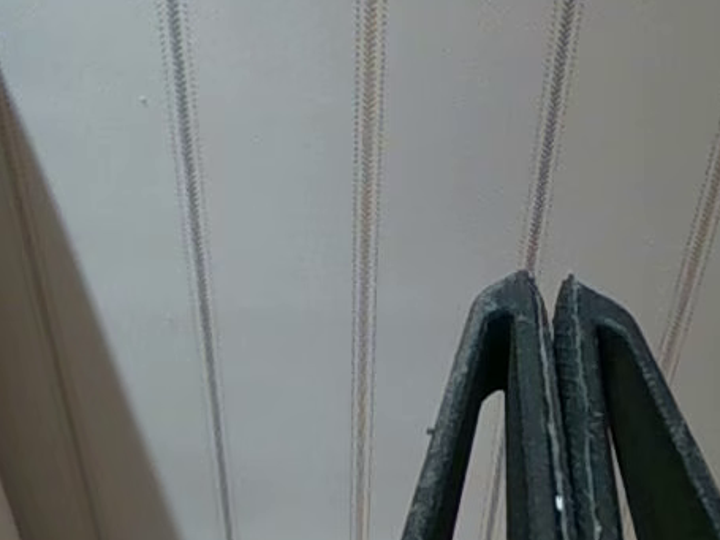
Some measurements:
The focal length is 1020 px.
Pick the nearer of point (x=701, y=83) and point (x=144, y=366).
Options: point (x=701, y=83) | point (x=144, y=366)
point (x=701, y=83)
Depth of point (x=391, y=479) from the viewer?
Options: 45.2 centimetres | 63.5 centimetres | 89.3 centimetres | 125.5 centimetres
89.3 centimetres
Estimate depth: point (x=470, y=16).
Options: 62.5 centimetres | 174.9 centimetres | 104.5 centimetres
62.5 centimetres
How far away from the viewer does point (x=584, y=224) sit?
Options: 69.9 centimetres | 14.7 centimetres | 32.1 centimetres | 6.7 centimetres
69.9 centimetres
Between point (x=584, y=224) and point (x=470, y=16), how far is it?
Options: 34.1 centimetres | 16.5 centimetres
16.5 centimetres
